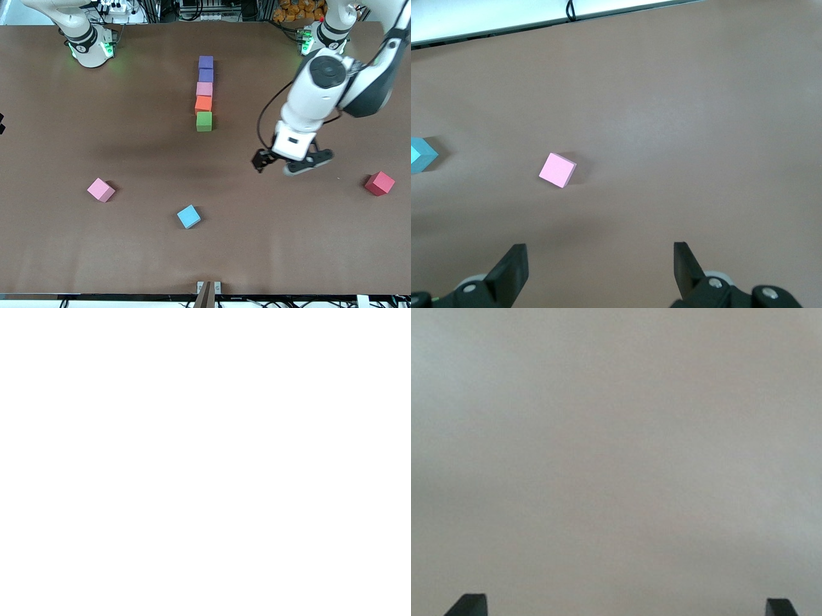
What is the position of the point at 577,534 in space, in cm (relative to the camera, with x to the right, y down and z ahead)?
(-3.6, 6.9, 45.3)

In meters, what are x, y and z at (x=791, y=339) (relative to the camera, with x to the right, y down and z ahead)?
(0.179, -0.124, 0.461)

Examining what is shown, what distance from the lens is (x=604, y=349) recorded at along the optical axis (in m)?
0.452

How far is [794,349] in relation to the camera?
46.2 centimetres

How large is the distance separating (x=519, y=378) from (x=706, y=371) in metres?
0.179

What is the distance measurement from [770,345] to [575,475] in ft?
0.765

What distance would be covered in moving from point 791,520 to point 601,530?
19.1 centimetres

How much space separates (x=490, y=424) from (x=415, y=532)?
0.390 ft

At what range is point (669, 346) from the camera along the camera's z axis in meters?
0.455

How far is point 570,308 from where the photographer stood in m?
0.450

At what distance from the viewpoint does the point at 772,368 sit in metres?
0.461

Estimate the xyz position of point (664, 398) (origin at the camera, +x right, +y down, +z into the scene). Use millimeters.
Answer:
(47, -62, 456)

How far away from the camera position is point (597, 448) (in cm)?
45.3

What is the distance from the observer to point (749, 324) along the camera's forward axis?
45.9cm

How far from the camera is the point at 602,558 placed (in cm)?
45.4

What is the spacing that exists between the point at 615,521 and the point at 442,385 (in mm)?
205

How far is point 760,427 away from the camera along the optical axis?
0.461 m

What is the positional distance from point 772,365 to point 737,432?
0.255ft
